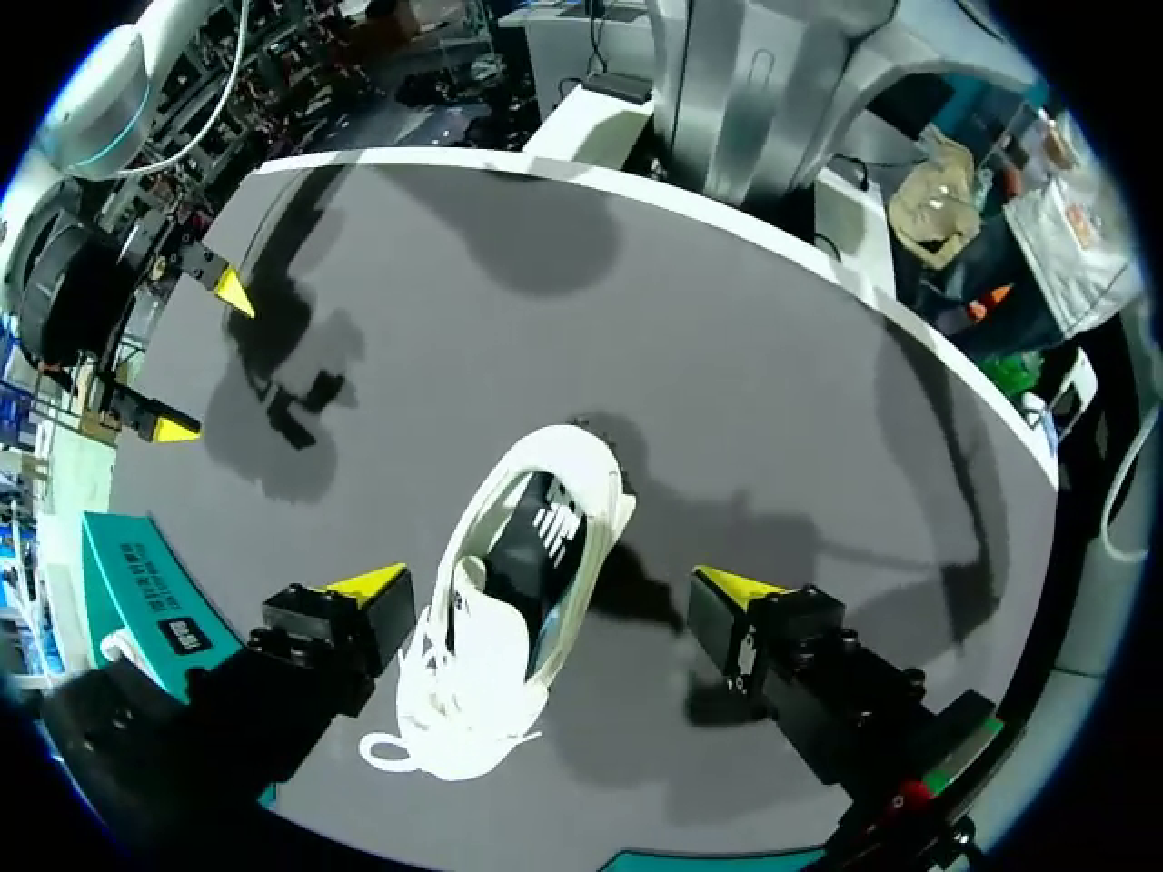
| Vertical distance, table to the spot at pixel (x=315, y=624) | 231 mm |
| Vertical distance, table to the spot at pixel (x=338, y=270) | 0 mm |
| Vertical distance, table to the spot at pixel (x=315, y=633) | 230 mm |
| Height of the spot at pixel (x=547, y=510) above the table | 36 mm |
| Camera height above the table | 286 mm |
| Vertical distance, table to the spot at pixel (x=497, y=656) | 95 mm |
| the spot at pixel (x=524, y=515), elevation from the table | 33 mm |
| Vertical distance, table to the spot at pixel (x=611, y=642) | 0 mm |
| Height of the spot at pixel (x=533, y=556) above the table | 34 mm |
